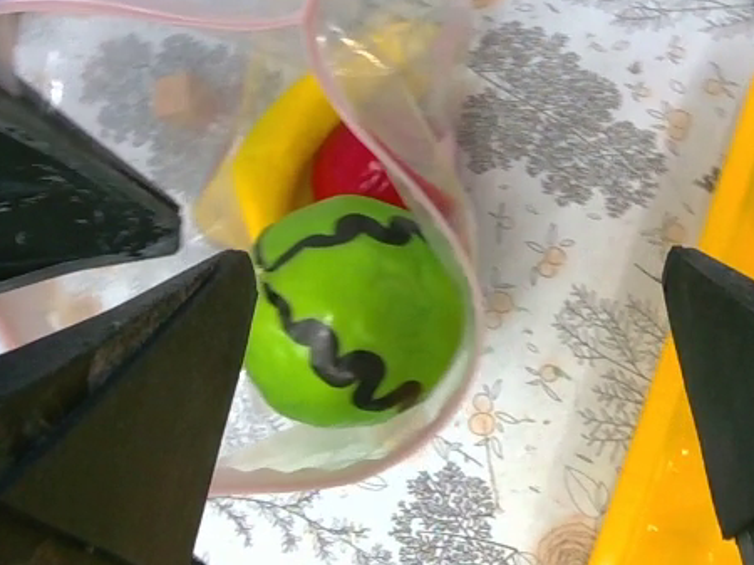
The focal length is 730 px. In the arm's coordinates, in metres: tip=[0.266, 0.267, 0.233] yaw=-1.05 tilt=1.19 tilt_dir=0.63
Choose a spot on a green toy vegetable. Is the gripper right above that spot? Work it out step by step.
Green toy vegetable: at (357, 321)
Going straight down, the gripper lands at: (581, 343)
Error right in the picture ≈ -0.049 m
Error up in the picture ≈ -0.004 m
Picture right, in the arm's axes = (cos(yaw), sin(yaw)) = (cos(-1.05), sin(-1.05)) = (0.498, -0.867)
Picture up, in the arm's axes = (-sin(yaw), cos(yaw)) = (0.867, 0.498)
Move = error right × picture right + error up × picture up = -0.049 × (0.498, -0.867) + (-0.004) × (0.867, 0.498) = (-0.028, 0.040) m
New position = tip + move = (0.266, 0.267) + (-0.028, 0.040) = (0.238, 0.307) m
Distance to move = √((-0.028)² + 0.040²) = 0.049 m
Lined up (within 0.02 m)? 0.049 ≥ 0.02, so no
